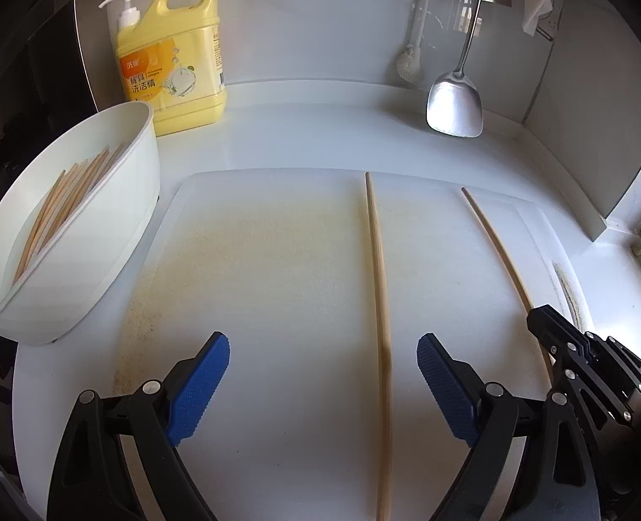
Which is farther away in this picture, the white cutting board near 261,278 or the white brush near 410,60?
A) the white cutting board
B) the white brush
B
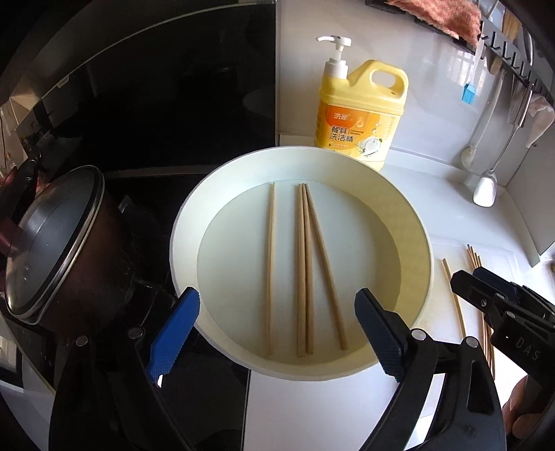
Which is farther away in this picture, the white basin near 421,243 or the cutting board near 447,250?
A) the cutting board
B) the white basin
A
